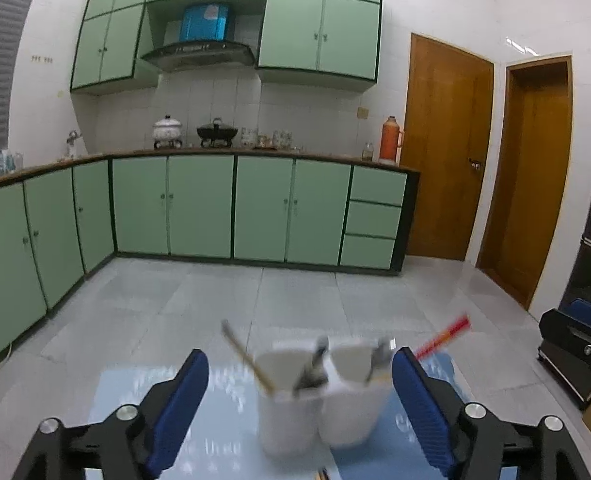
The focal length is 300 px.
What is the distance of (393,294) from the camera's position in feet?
5.94

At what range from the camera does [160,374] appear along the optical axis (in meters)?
0.38

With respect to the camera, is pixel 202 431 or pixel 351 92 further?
pixel 351 92

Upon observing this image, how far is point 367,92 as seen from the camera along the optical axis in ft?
7.07

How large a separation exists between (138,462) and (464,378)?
4.658 feet

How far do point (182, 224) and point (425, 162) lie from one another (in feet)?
6.59

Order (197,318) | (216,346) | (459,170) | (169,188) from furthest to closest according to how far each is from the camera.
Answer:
(459,170)
(169,188)
(197,318)
(216,346)

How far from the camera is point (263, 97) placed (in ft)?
7.12

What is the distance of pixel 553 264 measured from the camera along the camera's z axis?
4.869 feet

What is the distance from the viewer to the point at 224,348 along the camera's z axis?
1.20 m

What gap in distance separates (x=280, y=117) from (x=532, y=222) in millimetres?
2218

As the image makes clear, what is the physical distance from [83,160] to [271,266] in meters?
1.47

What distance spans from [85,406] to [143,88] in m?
2.40

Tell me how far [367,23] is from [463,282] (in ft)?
6.84

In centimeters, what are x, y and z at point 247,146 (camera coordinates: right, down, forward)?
(-31.8, -63.2, 190.4)

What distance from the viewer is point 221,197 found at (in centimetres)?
188.0

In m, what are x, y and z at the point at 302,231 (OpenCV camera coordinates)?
(0.044, -0.057, 1.956)

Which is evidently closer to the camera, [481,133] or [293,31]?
[293,31]

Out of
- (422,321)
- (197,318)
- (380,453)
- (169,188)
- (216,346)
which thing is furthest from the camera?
(169,188)

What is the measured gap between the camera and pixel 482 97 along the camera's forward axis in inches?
83.20

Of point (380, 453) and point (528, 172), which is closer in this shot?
point (380, 453)

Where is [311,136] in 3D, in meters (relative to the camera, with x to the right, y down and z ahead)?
(0.128, -0.826, 2.272)

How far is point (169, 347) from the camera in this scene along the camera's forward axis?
3.795ft
